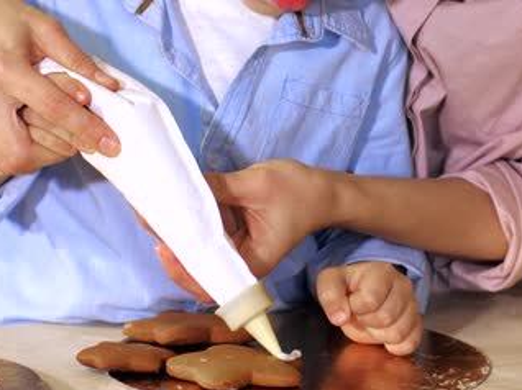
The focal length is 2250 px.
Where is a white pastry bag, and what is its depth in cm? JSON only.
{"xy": [176, 197], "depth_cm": 154.9}
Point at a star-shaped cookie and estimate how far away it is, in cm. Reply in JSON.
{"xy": [232, 369], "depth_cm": 155.0}
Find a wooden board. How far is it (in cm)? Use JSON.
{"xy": [343, 371], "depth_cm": 161.6}
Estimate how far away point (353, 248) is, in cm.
179.1
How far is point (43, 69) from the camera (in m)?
1.59
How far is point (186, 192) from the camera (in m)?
1.55
